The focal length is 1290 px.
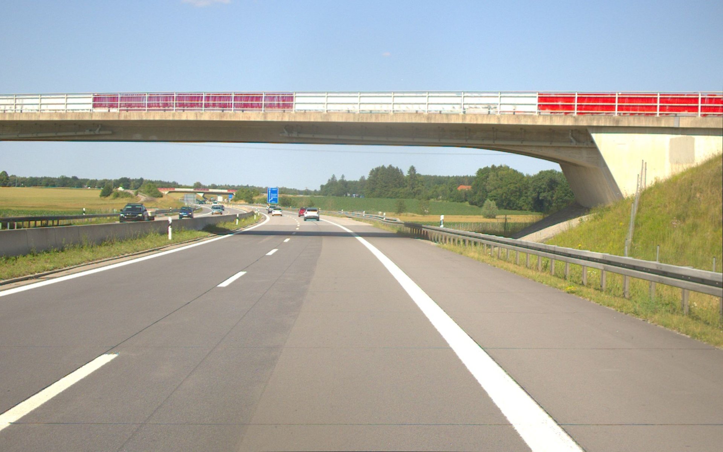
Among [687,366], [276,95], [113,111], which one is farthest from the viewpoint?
[113,111]

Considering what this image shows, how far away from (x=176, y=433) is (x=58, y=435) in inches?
31.0

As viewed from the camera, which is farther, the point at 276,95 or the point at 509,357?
the point at 276,95

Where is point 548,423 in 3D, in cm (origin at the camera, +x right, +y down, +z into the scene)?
(140, 148, 952)

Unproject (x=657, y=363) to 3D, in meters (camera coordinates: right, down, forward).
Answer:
(2.97, 1.40, 12.84)

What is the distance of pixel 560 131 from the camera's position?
61.9 metres

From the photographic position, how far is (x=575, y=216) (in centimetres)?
6601

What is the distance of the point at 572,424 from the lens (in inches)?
360

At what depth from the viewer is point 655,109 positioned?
57.5 m

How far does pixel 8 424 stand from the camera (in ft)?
29.5

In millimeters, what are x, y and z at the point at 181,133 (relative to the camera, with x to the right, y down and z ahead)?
(-10156, -4991, 73924)

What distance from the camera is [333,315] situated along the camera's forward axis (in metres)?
18.5

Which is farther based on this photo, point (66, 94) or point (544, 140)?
point (66, 94)

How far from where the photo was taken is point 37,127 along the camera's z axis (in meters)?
79.2

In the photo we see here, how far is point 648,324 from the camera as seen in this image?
56.8 feet

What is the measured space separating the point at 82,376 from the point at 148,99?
6264 centimetres

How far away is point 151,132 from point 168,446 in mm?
67937

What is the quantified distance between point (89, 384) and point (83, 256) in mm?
25292

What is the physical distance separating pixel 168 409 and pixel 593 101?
51.1 meters

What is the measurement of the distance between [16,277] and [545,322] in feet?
45.1

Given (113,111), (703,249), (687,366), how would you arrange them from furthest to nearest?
(113,111)
(703,249)
(687,366)

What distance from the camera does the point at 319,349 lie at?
14027mm

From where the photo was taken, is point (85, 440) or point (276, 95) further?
point (276, 95)
